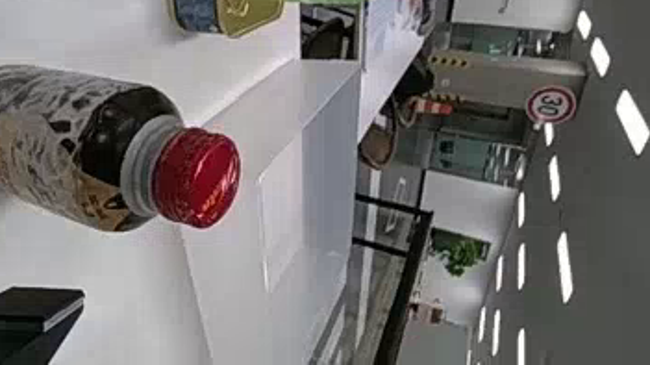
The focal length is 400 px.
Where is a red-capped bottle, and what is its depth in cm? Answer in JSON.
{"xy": [73, 138], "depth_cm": 14.8}
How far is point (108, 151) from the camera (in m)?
0.148
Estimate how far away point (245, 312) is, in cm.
37.8
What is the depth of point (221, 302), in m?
0.395
